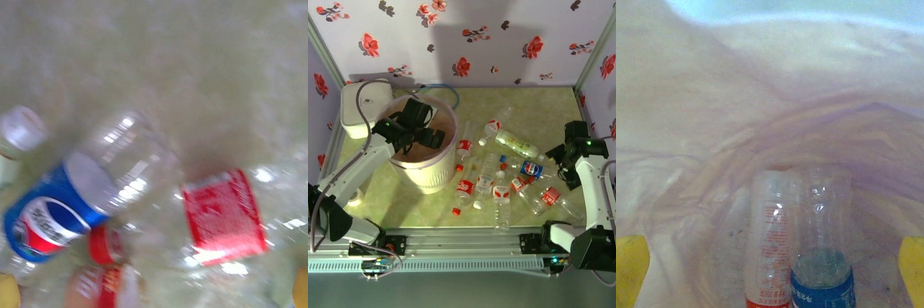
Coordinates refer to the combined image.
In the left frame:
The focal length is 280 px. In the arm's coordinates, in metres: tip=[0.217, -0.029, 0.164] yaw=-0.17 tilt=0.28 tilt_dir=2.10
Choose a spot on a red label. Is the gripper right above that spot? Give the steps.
Red label: pixel (224, 214)
Where the gripper would land: (183, 190)
Gap right in the image ≈ 0.028 m
Gap up in the image ≈ -0.010 m
Image right, in the arm's axes = (cos(yaw), sin(yaw)) = (cos(-0.17), sin(-0.17)) = (0.986, -0.169)
Image up, in the arm's axes = (-sin(yaw), cos(yaw)) = (0.169, 0.986)
Move = gap right · image right + gap up · image up = 0.028 · (0.986, -0.169) + (-0.010) · (0.169, 0.986) = (0.026, -0.015) m
Target = tip + move = (0.217, -0.029) + (0.026, -0.015) = (0.243, -0.044) m
Distance to move = √(0.026² + (-0.015)²) = 0.030 m
Lined up (within 0.02 m)? 0.030 ≥ 0.02, so no
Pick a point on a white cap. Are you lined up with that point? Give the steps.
White cap: pixel (23, 129)
Where the gripper would land: (183, 190)
Gap right in the image ≈ -0.115 m
Gap up in the image ≈ 0.046 m
Image right, in the arm's axes = (cos(yaw), sin(yaw)) = (cos(-0.17), sin(-0.17)) = (0.986, -0.169)
Image up, in the arm's axes = (-sin(yaw), cos(yaw)) = (0.169, 0.986)
Move = gap right · image right + gap up · image up = -0.115 · (0.986, -0.169) + 0.046 · (0.169, 0.986) = (-0.106, 0.065) m
Target = tip + move = (0.217, -0.029) + (-0.106, 0.065) = (0.111, 0.036) m
Distance to move = √((-0.106)² + 0.065²) = 0.124 m
Lined up (within 0.02 m)? 0.124 ≥ 0.02, so no
